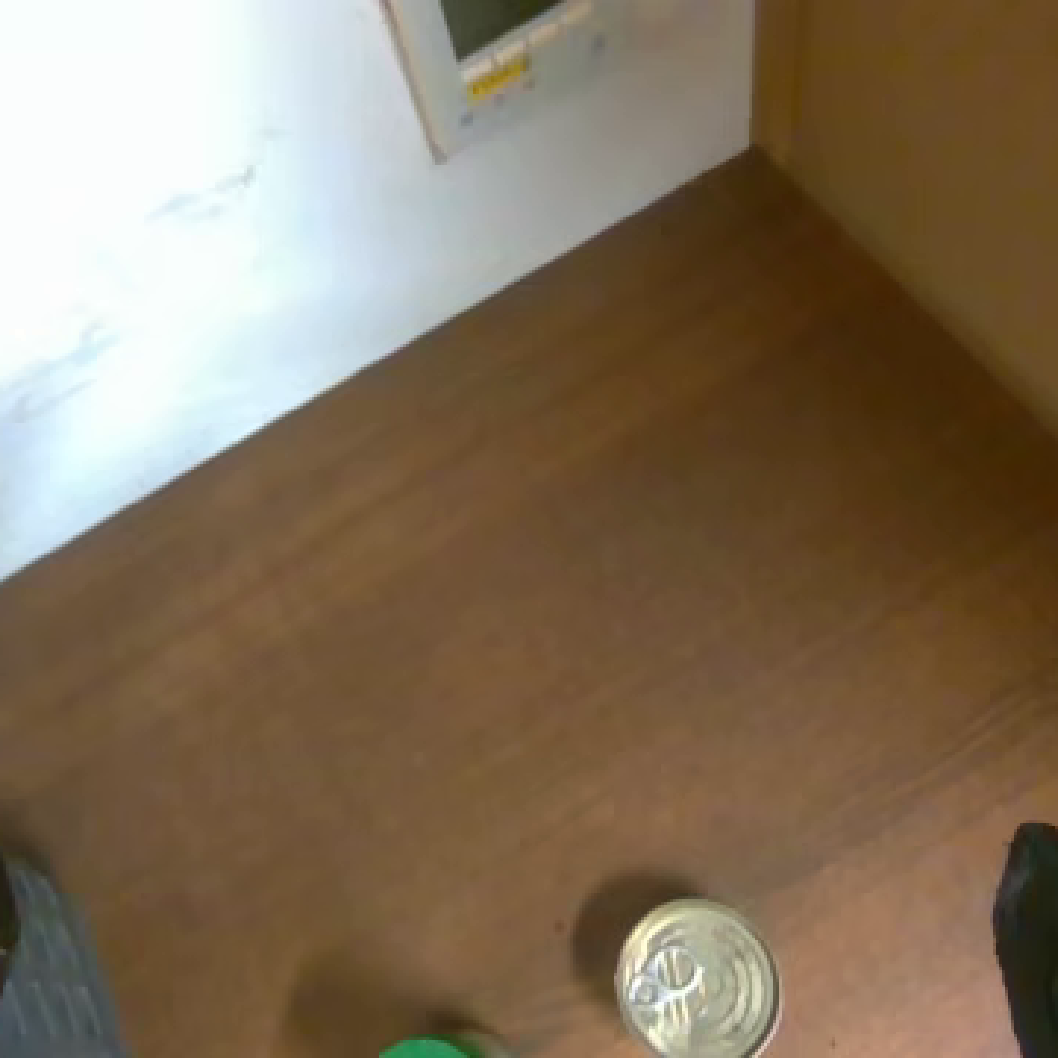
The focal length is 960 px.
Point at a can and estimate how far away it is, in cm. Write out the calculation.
Position in the image: (700, 980)
Edges: (618, 978), (777, 978)
Span in the image = 777 − 618 = 159 px
Actual span ≈ 7.3 cm
Distance = focal length × actual span / span in the image = 960 × 7.3 / 159 = 44.1 cm
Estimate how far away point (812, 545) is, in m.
0.555
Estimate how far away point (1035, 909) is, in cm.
8.3
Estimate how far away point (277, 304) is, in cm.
58.1
